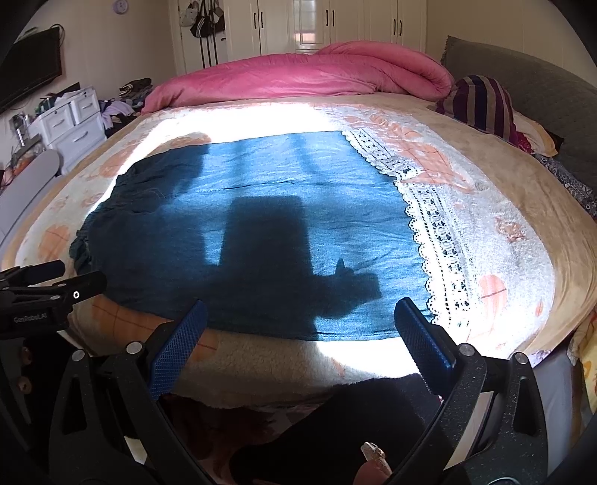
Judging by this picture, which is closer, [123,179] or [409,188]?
[409,188]

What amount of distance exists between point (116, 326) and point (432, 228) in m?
0.368

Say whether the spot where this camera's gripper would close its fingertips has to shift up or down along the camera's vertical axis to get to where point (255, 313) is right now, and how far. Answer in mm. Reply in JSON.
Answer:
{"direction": "down", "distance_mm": 26}

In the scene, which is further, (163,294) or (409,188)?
(409,188)

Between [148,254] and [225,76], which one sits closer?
[148,254]

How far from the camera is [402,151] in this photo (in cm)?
39.4

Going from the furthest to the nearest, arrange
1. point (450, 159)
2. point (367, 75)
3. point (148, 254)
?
point (367, 75) > point (450, 159) > point (148, 254)

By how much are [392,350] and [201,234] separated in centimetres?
22.0

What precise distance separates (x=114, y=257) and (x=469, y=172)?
1.945 feet

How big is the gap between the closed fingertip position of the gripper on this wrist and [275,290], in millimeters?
67

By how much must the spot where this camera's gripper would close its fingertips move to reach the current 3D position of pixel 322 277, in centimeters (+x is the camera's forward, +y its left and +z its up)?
(6.9, -1.9, 0.2)

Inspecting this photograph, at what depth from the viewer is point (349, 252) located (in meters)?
0.215

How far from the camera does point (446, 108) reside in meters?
0.745

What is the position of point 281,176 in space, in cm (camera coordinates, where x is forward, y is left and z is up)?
(30.8, 2.3, 8.4)

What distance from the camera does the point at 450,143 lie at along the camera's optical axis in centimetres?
46.7

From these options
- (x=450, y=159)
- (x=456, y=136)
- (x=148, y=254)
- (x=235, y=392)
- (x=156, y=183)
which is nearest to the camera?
(x=235, y=392)

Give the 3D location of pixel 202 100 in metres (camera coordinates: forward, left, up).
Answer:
(0.789, 0.413, 0.586)

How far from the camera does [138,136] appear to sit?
57.0cm

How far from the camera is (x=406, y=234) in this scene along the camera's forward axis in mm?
226

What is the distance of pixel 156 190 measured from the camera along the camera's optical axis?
0.292m

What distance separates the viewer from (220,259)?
21.5cm

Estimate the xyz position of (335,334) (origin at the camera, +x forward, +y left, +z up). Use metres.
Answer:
(0.168, -0.029, -0.077)

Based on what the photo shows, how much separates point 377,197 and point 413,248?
8.0 cm

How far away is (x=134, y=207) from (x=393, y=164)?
39.9cm

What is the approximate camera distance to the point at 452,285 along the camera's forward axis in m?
0.179

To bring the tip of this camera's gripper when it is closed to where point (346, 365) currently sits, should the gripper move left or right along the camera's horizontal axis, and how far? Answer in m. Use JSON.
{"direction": "right", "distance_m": 0.037}

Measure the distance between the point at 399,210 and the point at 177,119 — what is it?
759 mm
